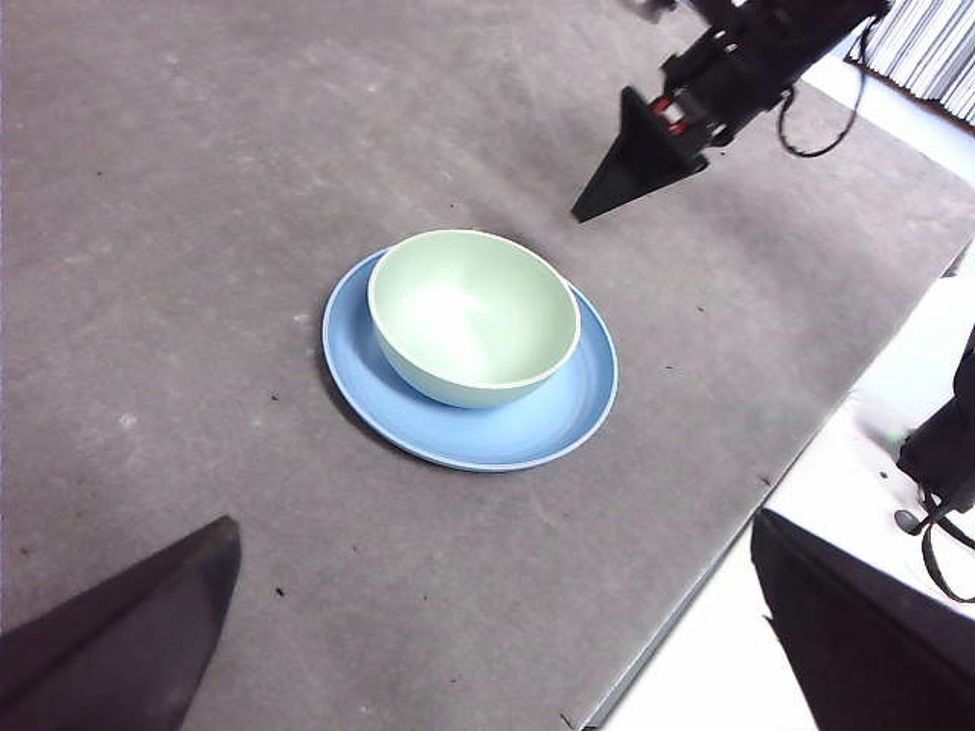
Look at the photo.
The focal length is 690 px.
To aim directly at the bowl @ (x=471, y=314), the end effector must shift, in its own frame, down.
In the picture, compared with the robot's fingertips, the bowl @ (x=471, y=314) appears higher.
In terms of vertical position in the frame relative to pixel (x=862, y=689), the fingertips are further up.
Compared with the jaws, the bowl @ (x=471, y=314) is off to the left.
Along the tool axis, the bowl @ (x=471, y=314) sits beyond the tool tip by 376 mm.
